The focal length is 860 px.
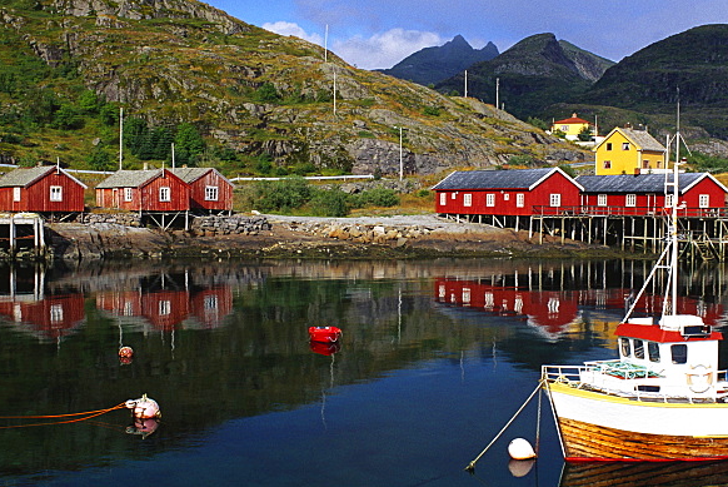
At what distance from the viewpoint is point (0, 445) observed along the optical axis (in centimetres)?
2519

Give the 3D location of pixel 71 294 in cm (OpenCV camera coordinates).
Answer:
(-1930, 340, 5726)

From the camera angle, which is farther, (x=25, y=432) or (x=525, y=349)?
(x=525, y=349)

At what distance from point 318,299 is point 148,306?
10.5 meters

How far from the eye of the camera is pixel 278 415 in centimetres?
2860

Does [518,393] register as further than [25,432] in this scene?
Yes

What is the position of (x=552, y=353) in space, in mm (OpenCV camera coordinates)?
(8405, 4915, 38380)

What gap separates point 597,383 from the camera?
23332 mm

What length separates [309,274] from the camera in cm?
6945

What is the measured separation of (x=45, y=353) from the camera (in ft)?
124

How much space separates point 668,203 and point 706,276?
6942 mm

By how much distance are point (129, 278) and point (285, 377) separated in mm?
36436

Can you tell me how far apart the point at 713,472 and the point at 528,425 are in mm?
5962

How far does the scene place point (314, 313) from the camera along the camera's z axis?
1944 inches

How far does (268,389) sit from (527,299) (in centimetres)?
2843

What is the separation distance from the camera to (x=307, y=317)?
48043mm

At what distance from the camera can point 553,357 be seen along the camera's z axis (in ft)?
123

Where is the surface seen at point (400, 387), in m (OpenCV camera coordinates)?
(1.39, 5.41, 32.40)

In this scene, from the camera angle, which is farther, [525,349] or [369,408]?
[525,349]

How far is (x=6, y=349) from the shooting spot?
1520 inches

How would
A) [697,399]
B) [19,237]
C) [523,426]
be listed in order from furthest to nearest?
1. [19,237]
2. [523,426]
3. [697,399]

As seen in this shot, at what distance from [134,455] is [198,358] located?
12714mm

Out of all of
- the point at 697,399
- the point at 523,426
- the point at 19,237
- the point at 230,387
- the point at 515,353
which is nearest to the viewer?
the point at 697,399
